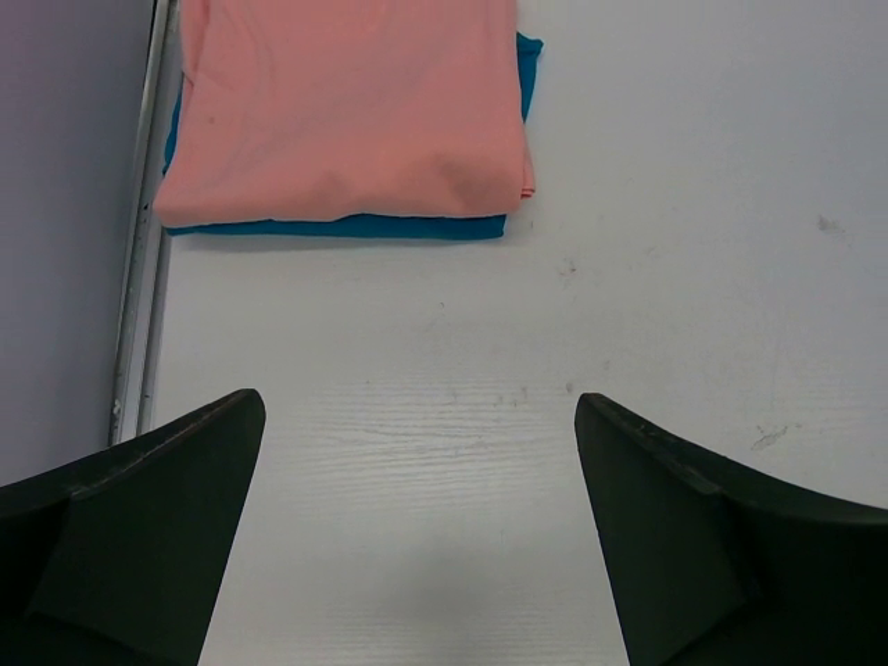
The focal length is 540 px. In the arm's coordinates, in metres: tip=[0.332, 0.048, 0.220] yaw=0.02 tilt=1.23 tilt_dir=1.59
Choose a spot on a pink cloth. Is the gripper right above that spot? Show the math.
Pink cloth: pixel (330, 110)
Going straight down, the gripper lands at: (430, 479)
Offset right in the image ≈ -0.066 m
Offset up in the image ≈ 0.222 m
Image right, in the arm's axes = (cos(yaw), sin(yaw)) = (cos(0.02), sin(0.02)) = (1.000, 0.020)
Image up, in the arm's axes = (-sin(yaw), cos(yaw)) = (-0.020, 1.000)
Move = offset right × image right + offset up × image up = -0.066 × (1.000, 0.020) + 0.222 × (-0.020, 1.000) = (-0.070, 0.221) m
Goal = tip + move = (0.332, 0.048) + (-0.070, 0.221) = (0.262, 0.269) m
Length of the move = √((-0.070)² + 0.221²) = 0.232 m
Lined up (within 0.02 m)? 0.232 ≥ 0.02, so no
